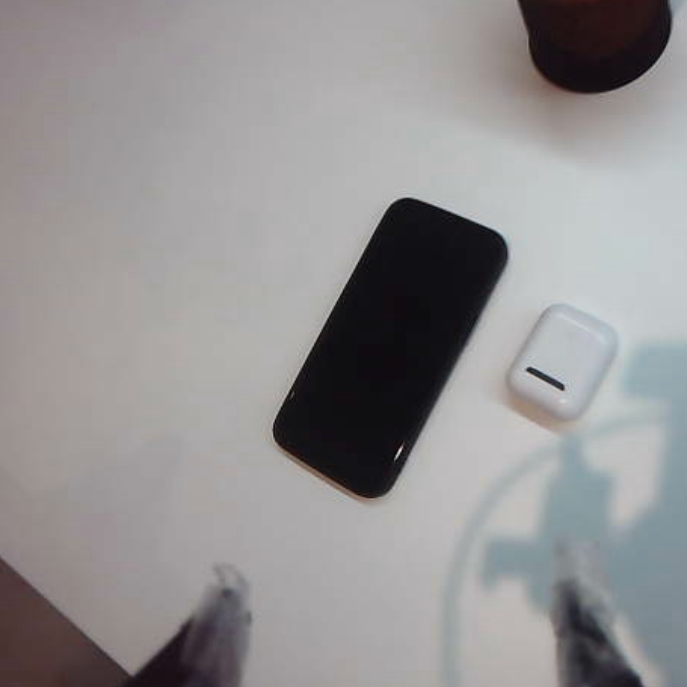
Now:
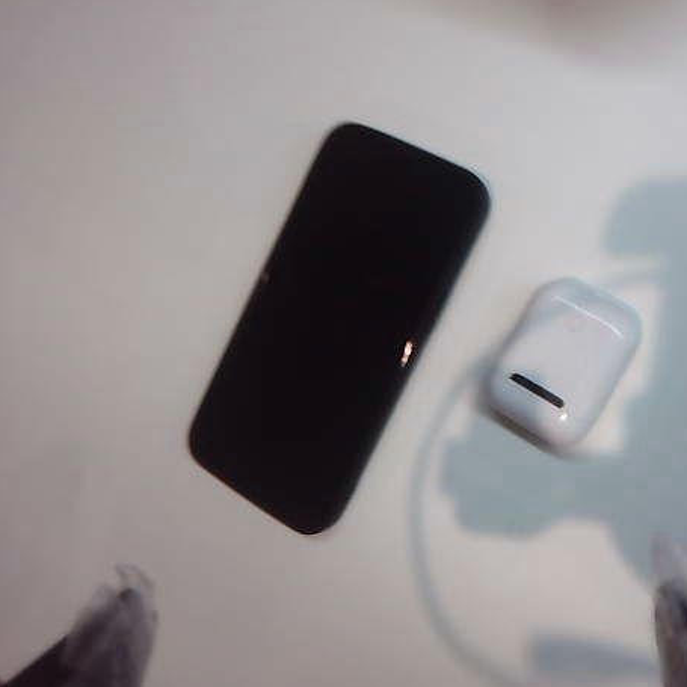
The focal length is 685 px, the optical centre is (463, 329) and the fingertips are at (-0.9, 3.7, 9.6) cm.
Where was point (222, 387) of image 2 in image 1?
[306, 385]
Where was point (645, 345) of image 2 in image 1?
[622, 352]
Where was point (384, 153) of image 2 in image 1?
[433, 218]
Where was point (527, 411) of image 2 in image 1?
[538, 393]
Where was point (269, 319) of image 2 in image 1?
[345, 333]
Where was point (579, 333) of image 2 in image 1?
[575, 339]
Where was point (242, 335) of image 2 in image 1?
[324, 345]
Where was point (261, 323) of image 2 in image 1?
[339, 336]
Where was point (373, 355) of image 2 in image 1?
[423, 362]
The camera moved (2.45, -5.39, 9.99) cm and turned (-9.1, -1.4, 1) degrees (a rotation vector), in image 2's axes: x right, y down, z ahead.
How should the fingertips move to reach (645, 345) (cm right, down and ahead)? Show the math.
Same point in image 1: (622, 352)
Lens distortion: small
With the camera's turn undone = (622, 352) rotated by (9.1, 1.4, -1) degrees = (640, 240)
Parallax in y = 240 - 345 = -105 px
Pixels from centre = 240 - 329 = -89 px
Depth = (focal length * move down - pixels from centre * move ahead) / parallax = (685 * (-5.39) - (-89) * 9.99) / (-105) = (-3692.15 - (-889.11)) / (-105) = -2803.04 / (-105) = 26.7 cm
Right of the camera = (x - centre x) * depth / focal length = (645 - 463) * 26.7 / 685 = 7.1 cm
Down from the camera = (y - centre y) * depth / focal length = (345 - 329) * 26.7 / 685 = 0.6 cm
From the fingertips = (right, down, depth) - fingertips = (7.1, 0.6, 26.7) - (-0.9, 3.7, 9.6) = (8.0, -3.1, 17.1) cm
If I closed now, would that point be between the fingertips? no
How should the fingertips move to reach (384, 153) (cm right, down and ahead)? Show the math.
Same point in image 1: (433, 218)
Lens distortion: small
With the camera's turn undone = (433, 218) rotated by (9.1, 1.4, -1) degrees = (446, 103)
Parallax in x = 446 - 384 = 62 px
Pixels from centre = 446 - 463 = -17 px
Depth = (focal length * move right - pixels from centre * move ahead) / parallax = (685 * 2.45 - (-17) * 9.99) / 62 = (1678.25 - (-169.83)) / 62 = 1848.08 / 62 = 29.8 cm
Right of the camera = (x - centre x) * depth / focal length = (384 - 463) * 29.8 / 685 = -3.4 cm
Down from the camera = (y - centre y) * depth / focal length = (153 - 329) * 29.8 / 685 = -7.7 cm
From the fingertips = (right, down, depth) - fingertips = (-3.4, -7.7, 29.8) - (-0.9, 3.7, 9.6) = (-2.5, -11.4, 20.2) cm
If I closed now, would that point be between the fingertips? no
